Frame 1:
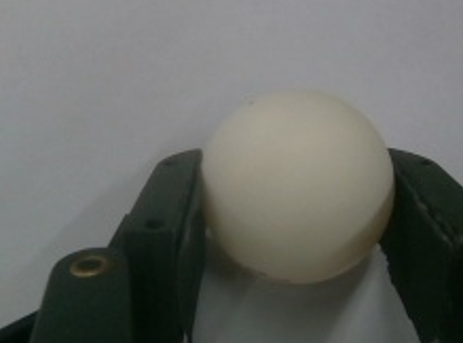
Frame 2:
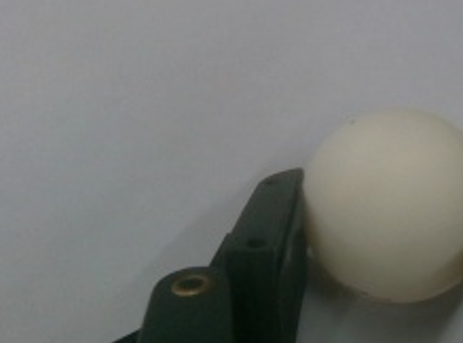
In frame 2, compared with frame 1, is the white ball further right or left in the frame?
right
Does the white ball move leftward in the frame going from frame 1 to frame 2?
no
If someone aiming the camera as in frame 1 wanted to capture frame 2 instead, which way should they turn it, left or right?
left
